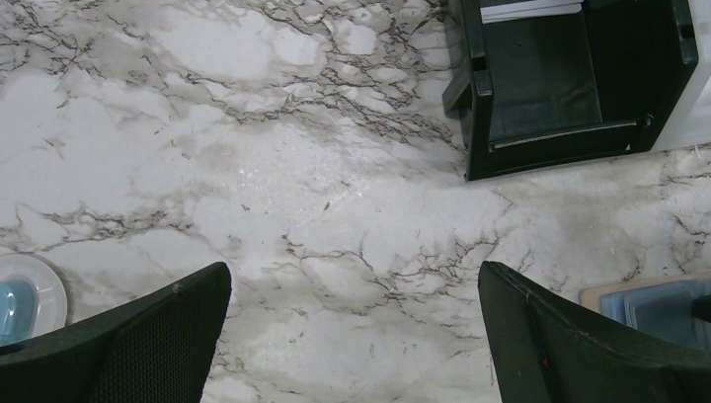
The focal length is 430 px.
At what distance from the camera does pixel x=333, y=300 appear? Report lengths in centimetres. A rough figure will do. 29 centimetres.
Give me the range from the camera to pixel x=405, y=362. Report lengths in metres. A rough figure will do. About 0.29 metres.
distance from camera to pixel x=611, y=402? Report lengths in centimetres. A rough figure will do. Approximately 7 centimetres.
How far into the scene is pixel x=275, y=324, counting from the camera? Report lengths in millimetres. Close to 292 millimetres.
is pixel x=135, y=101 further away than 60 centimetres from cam no
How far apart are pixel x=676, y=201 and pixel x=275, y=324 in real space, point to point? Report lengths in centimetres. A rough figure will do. Looks like 30 centimetres.
